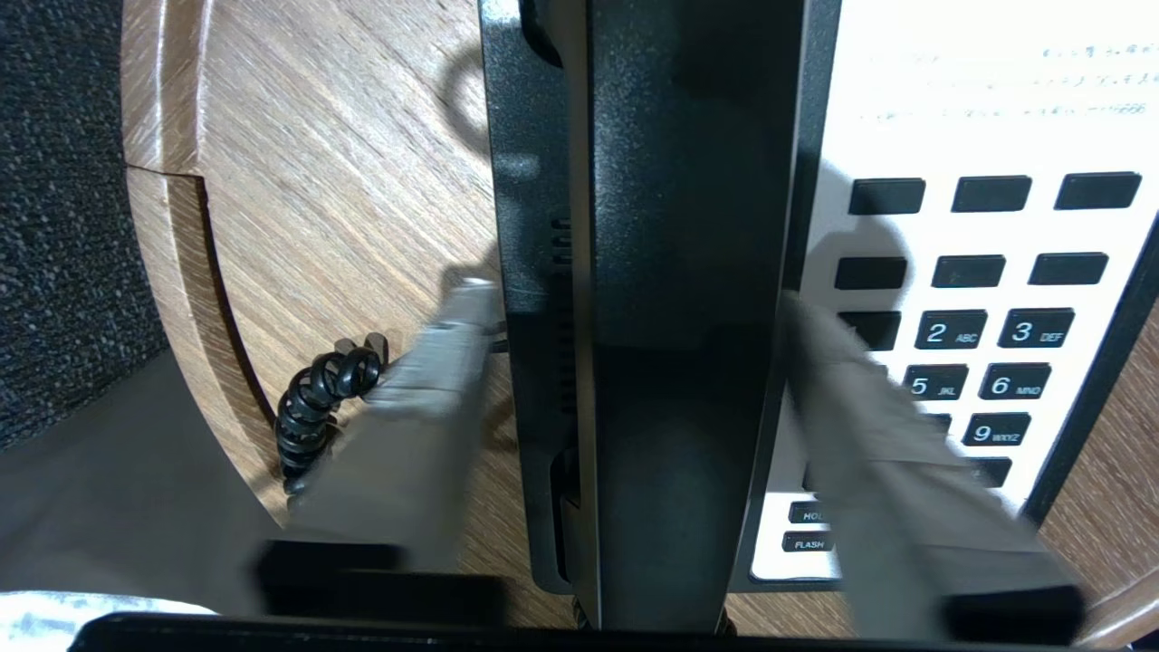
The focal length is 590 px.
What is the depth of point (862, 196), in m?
0.13
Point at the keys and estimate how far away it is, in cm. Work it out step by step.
Pixel: (961, 334)
Edges: (918, 329), (982, 329)
Size in the image = 982 - 918 = 64 px
Real size ≈ 1.5 cm
Distance = focal length · real size / size in the image = 590 · 1.5 / 64 = 13.8 cm
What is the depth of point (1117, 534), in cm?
19.6
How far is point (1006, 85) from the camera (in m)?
0.12
